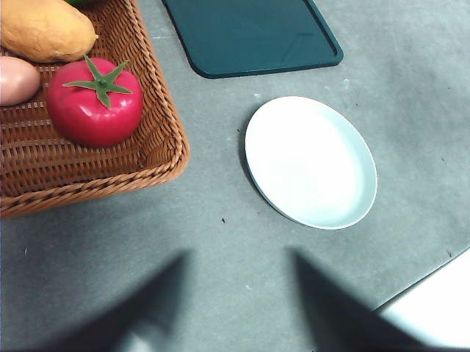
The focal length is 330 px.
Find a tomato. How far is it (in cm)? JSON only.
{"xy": [95, 100], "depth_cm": 28.1}
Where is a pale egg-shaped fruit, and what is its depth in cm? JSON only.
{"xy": [20, 80], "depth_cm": 30.2}
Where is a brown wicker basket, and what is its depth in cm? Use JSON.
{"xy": [48, 171], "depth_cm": 31.0}
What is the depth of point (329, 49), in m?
0.552
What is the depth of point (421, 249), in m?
0.443
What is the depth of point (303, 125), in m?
0.457
